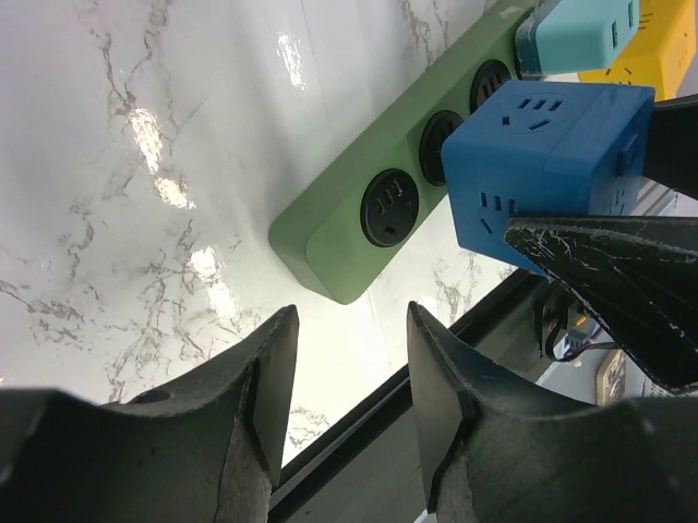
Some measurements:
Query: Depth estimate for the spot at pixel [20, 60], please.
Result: 0.124 m.
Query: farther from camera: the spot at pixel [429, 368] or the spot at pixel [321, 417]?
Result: The spot at pixel [321, 417].
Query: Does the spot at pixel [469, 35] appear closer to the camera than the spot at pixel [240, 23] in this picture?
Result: No.
